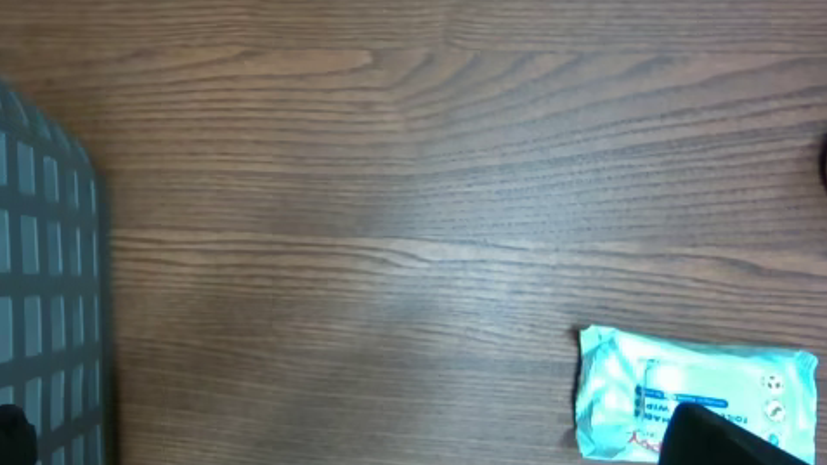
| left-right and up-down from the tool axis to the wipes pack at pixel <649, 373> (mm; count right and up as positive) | +178, -132 |
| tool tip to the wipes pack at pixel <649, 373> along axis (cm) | 17.6 |
